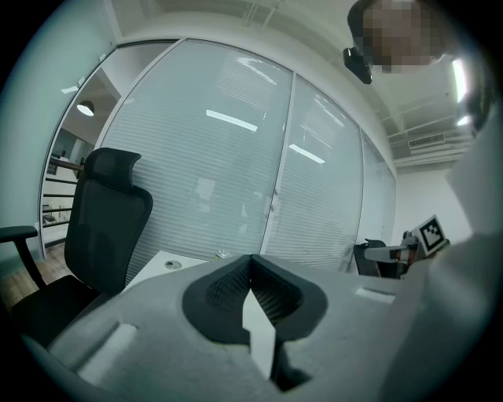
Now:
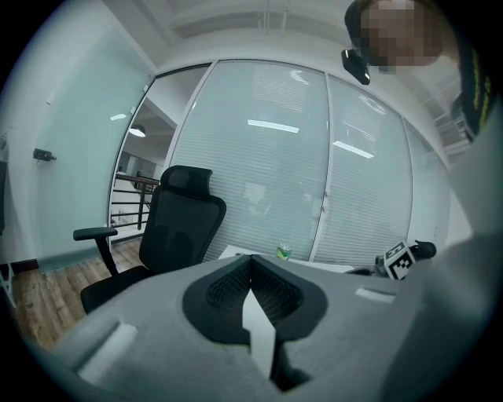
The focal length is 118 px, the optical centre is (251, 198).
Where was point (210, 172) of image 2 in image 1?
[137, 156]
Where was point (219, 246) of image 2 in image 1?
[149, 250]
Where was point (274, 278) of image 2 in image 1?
on the gripper
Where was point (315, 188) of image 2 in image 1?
[266, 186]
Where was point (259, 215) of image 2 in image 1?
[198, 213]
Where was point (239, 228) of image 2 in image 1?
[173, 230]
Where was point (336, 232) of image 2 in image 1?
[286, 232]
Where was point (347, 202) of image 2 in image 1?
[298, 201]
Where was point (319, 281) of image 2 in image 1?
on the gripper
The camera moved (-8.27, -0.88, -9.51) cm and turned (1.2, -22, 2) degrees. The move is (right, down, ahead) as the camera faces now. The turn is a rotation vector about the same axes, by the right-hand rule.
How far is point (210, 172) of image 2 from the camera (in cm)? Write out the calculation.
Match in image 1: (137, 156)
Lens distortion: too large to triangulate
Estimated depth ~ 61.0 cm
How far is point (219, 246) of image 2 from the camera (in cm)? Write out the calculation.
Match in image 1: (149, 250)
Lens distortion: too large to triangulate
Estimated depth ~ 71.3 cm
